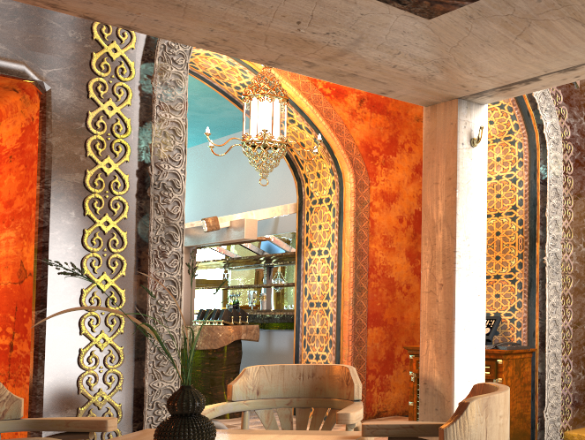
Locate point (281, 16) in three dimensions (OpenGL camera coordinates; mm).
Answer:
(-41, 724, -2873)

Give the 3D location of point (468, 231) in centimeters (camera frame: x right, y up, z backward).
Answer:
(83, -5, -361)

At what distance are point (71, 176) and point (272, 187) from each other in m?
7.75

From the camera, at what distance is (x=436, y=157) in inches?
147

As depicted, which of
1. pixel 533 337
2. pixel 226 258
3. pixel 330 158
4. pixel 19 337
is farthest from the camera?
pixel 226 258

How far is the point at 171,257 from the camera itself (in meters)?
5.04

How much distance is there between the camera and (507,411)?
2.34m

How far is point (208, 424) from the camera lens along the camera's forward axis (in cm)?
273

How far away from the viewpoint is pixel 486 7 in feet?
9.04

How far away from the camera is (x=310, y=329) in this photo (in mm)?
10301

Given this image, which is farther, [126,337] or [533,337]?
[533,337]

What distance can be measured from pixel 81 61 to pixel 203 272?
941 cm

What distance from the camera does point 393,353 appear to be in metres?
10.1

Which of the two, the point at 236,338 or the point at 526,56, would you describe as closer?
the point at 526,56

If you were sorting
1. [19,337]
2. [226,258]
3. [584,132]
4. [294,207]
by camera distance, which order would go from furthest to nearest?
[226,258] → [294,207] → [584,132] → [19,337]

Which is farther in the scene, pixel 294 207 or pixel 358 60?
pixel 294 207

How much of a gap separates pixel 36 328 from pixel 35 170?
0.89m

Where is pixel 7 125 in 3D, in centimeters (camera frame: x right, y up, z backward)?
(-169, 56, -537)

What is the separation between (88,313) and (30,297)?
303 mm

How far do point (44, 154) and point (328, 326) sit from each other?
5.70 m

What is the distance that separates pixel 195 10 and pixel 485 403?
1.67 metres

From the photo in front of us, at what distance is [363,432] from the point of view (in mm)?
2848

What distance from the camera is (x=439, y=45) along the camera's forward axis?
123 inches
